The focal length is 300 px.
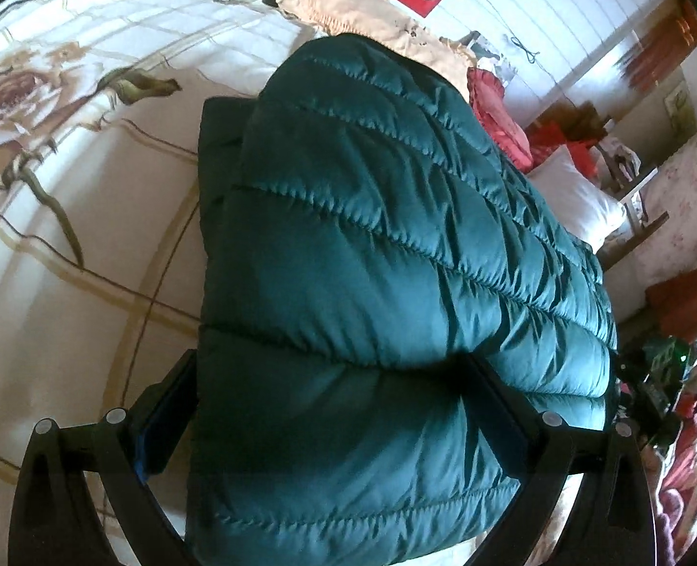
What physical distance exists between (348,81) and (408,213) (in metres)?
0.065

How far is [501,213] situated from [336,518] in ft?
0.444

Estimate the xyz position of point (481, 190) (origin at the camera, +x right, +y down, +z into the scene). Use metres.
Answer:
(0.059, -0.040, 0.119)

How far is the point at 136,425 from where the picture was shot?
5.8 centimetres

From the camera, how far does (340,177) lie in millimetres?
88

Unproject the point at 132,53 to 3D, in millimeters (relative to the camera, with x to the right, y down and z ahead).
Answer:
(-194, -209, 157)

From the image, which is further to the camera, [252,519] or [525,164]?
[525,164]

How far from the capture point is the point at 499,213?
12.0 cm

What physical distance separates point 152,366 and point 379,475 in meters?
0.093

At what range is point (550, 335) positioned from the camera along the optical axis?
121 millimetres

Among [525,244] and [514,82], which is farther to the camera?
[514,82]

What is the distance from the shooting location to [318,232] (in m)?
0.084

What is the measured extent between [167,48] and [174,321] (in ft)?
0.888

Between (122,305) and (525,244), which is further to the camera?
(525,244)

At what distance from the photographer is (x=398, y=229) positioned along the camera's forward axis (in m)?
0.093

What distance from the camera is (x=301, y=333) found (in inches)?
3.15

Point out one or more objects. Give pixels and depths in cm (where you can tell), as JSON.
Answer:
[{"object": "dark green quilted puffer jacket", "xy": [385, 223], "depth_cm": 9.2}, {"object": "floral bed sheet", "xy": [69, 296]}]

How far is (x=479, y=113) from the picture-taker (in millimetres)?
761
